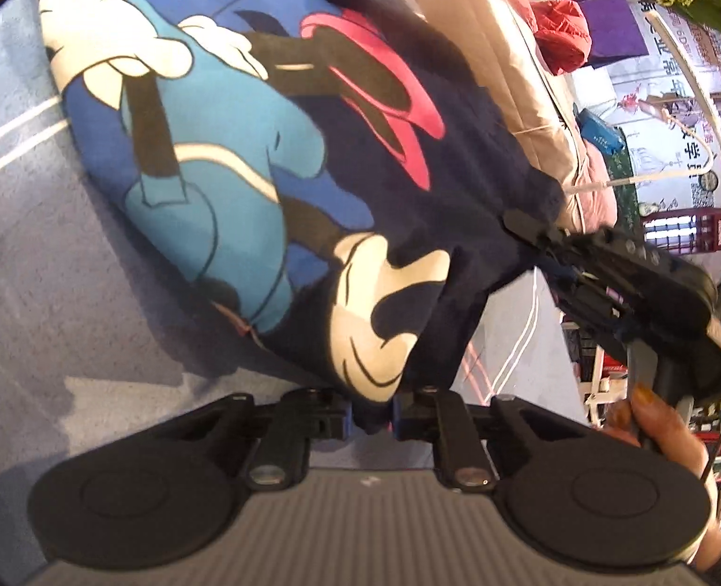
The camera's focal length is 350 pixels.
1. Pick the nearer of the spot at (493, 420) and the spot at (539, 515). Answer in a sentence.
Measured from the camera, the closer of the spot at (493, 420) and the spot at (539, 515) is the spot at (539, 515).
2. What's the z-distance of the spot at (74, 192) from the camera? Answer in a sentence.
Seen from the camera, the spot at (74, 192) lies at a depth of 90 mm.
3. Camera-to-spot at (124, 282) range? Answer in a sentence.
The photo places the spot at (124, 282) at a depth of 103 mm.
4. What depth does the camera see the spot at (111, 433) at? Answer in a sentence.
The spot at (111, 433) appears at a camera distance of 94 mm.
5. Range to the spot at (603, 49)? Answer in a sentence.
Seen from the camera, the spot at (603, 49) lies at a depth of 1267 mm.
6. Is the spot at (619, 128) less than 1700 mm away from where the picture was taken? Yes or no?
No.
